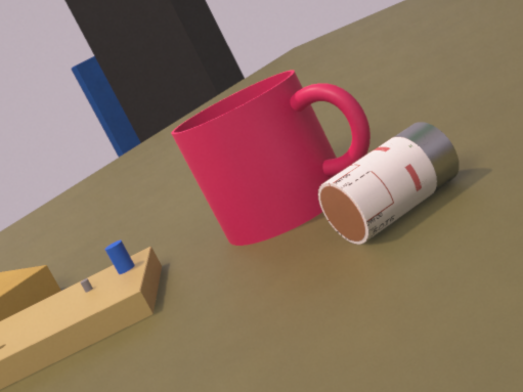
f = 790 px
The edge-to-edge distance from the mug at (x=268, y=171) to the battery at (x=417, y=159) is 2.7 cm.
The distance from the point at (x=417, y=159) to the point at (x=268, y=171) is 9.4 cm.
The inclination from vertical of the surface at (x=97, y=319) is 1°.
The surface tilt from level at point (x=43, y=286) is 90°.
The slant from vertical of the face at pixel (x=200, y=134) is 0°.
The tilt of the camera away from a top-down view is 77°.
